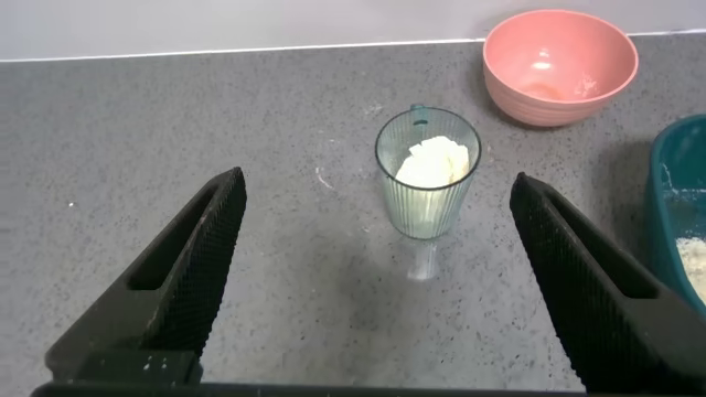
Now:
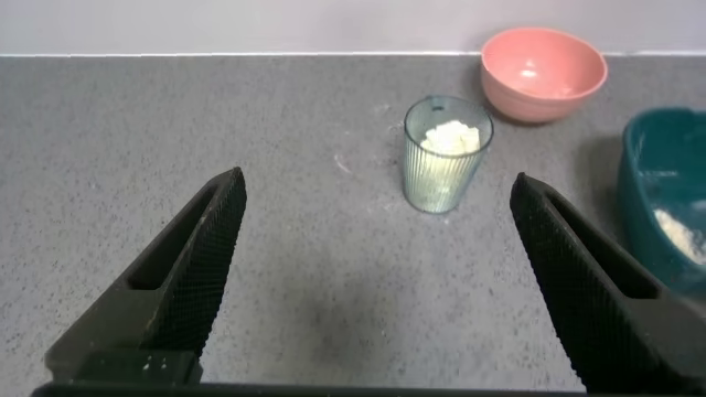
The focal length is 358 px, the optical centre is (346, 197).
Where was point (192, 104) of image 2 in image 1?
[174, 110]
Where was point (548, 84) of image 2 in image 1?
[567, 77]
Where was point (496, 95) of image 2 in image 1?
[501, 97]
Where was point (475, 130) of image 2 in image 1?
[464, 149]
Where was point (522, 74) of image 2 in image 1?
[534, 67]
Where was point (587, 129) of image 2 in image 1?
[612, 132]
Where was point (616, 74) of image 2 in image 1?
[655, 60]
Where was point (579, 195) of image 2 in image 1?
[596, 213]
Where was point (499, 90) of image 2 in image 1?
[503, 93]
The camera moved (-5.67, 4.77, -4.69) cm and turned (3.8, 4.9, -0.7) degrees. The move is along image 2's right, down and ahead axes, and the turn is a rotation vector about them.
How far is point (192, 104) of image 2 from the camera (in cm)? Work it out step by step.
Match in image 1: (174, 110)
Lens distortion: small
Without the rotation = (174, 110) rotated by (-3.8, -4.9, 0.7) degrees = (138, 129)
Parallax in x = 138 - 192 = -54 px
Pixels from centre = 138 - 346 = -208 px
Depth = (focal length × move right - pixels from centre × move ahead) / parallax = (358 × (-5.67) - (-208) × (-4.69)) / (-54) = (-2029.86 - 975.52) / (-54) = -3005.38 / (-54) = 55.7 cm
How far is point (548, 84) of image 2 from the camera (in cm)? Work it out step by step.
Match in image 1: (567, 77)
Lens distortion: small
Without the rotation = (567, 77) rotated by (-3.8, -4.9, 0.7) degrees = (524, 110)
Parallax in y = 110 - 84 = 26 px
Pixels from centre = 110 - 197 = -87 px
Depth = (focal length × move down - pixels from centre × move ahead) / parallax = (358 × 4.77 - (-87) × (-4.69)) / 26 = (1707.66 - 408.03) / 26 = 1299.63 / 26 = 50.0 cm
